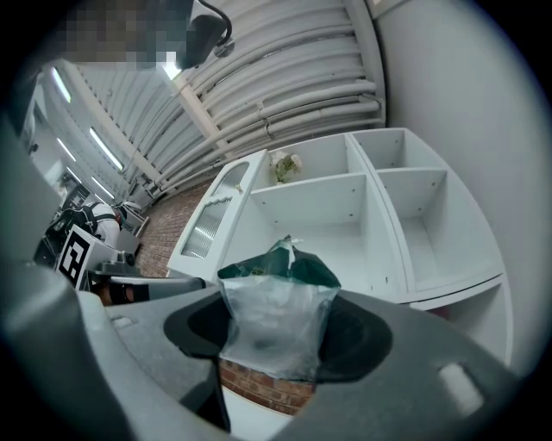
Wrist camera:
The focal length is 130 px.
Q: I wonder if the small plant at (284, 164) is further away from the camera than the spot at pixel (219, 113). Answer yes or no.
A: No
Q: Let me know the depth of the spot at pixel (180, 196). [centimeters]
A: Around 209.8 centimeters
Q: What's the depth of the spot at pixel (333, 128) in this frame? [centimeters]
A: Around 103.3 centimeters
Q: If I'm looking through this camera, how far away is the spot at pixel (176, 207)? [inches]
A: Around 73.9 inches
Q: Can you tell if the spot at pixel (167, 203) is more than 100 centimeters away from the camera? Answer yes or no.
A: Yes
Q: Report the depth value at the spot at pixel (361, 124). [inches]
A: Around 36.0 inches
